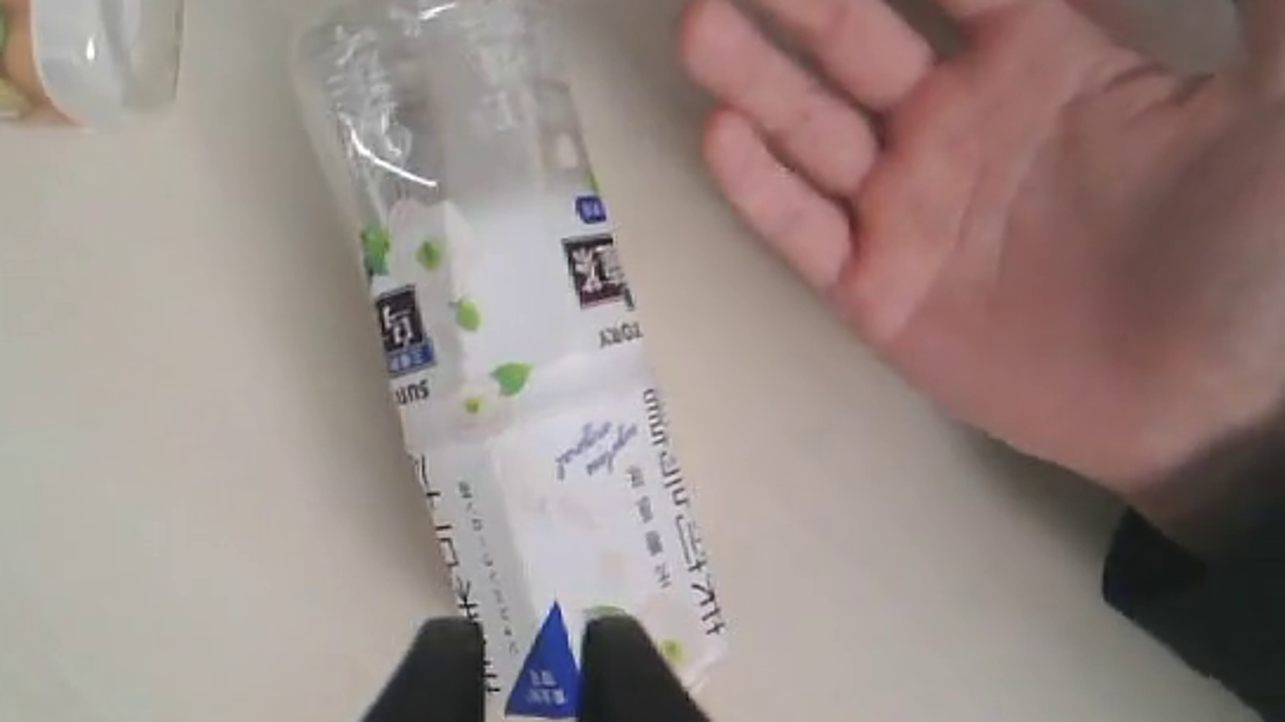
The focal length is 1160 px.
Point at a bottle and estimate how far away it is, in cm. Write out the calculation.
Position in the image: (432, 83)
Edges: (390, 377), (636, 303)
Span in pixels = sqrt((636 - 390)^2 + (377 - 303)^2) = 257 px
Physical span ≈ 5.8 cm
Depth = focal length * physical span / span in pixels = 1160 * 5.8 / 257 = 26.2 cm
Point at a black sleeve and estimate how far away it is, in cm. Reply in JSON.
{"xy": [1220, 609], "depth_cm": 22.3}
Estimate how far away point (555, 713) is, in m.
0.255
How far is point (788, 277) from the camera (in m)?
0.313
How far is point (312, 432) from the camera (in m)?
0.319
